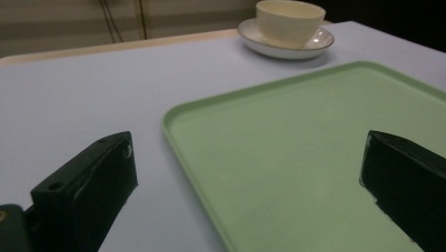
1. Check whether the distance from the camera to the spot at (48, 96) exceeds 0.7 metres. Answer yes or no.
No
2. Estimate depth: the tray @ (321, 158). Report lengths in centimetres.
About 23.7 centimetres
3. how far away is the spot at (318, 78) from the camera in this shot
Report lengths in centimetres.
About 36.7 centimetres
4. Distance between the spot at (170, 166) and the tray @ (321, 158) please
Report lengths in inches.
About 5.8 inches
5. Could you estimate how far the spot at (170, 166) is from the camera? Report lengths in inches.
About 8.8 inches
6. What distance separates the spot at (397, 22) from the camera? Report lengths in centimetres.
About 85.1 centimetres
